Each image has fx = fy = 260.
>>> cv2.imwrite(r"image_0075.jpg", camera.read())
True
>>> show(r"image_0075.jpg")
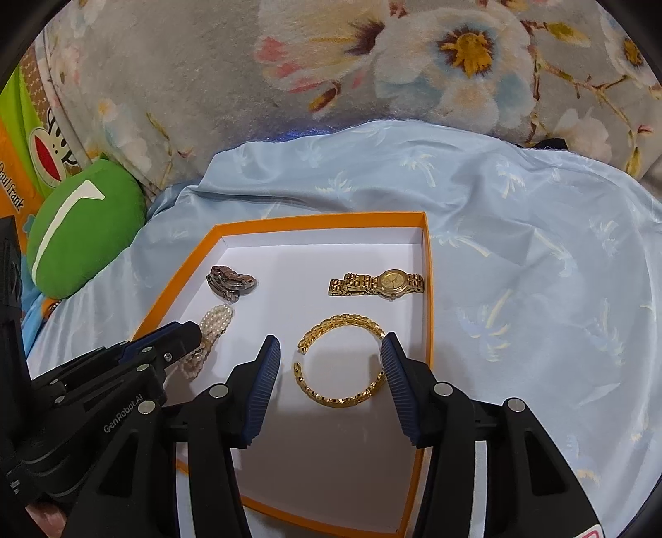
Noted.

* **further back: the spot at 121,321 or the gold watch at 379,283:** the spot at 121,321
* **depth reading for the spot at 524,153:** 219 mm
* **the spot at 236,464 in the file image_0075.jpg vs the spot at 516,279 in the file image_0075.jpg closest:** the spot at 236,464 in the file image_0075.jpg
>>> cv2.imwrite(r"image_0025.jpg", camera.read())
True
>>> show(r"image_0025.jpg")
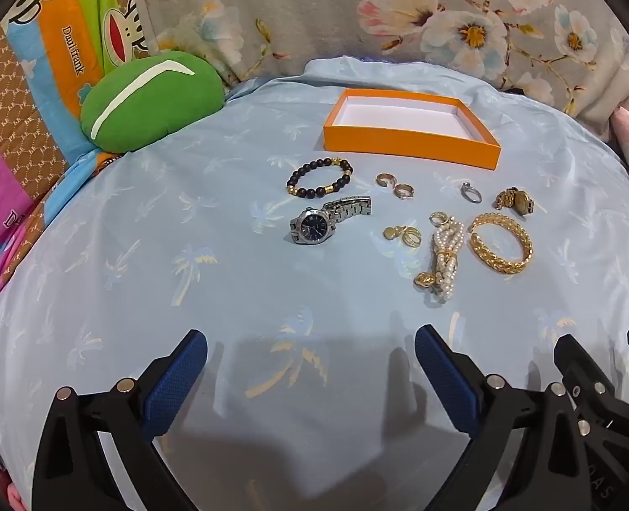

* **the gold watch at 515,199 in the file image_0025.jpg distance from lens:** 185 mm
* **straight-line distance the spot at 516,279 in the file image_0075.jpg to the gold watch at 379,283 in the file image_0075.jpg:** 102 mm
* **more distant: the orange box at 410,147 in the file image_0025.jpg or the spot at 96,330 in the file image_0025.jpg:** the orange box at 410,147 in the file image_0025.jpg
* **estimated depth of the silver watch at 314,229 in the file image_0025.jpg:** 176 mm
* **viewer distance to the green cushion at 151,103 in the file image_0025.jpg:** 392 mm
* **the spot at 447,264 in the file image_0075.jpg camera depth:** 181 mm
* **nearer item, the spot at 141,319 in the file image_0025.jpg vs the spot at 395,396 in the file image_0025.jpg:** the spot at 395,396 in the file image_0025.jpg
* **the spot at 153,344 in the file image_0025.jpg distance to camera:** 134 mm
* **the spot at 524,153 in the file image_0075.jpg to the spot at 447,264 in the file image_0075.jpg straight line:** 206 mm
